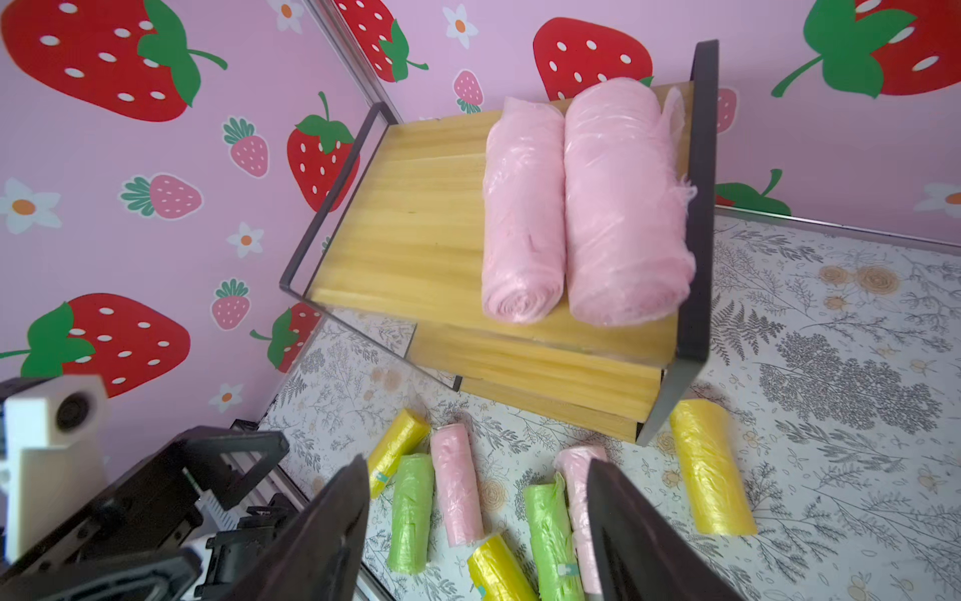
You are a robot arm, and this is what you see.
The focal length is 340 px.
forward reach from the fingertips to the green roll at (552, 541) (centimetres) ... 18
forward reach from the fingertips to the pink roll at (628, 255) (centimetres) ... 8
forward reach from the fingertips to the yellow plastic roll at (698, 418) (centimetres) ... 24
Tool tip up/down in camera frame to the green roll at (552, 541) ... down
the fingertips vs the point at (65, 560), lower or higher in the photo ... higher
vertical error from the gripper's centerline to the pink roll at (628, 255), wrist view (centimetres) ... 3 up
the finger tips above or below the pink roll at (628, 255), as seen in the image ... below
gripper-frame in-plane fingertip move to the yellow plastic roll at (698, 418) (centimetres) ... 27 to the right and 22 down
